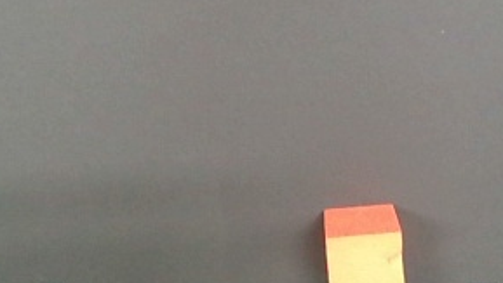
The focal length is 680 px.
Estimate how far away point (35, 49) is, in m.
0.57
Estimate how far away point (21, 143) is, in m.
0.58
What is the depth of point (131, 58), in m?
0.57
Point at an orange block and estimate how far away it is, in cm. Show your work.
Pixel: (361, 233)
Edge pixels: (328, 259), (401, 254)
Apparent size = sqrt((401 - 328)**2 + (259 - 254)**2) = 73 px
Physical size ~ 5.9 cm
Distance from the camera = focal length * physical size / apparent size = 680 * 5.9 / 73 = 55.0 cm
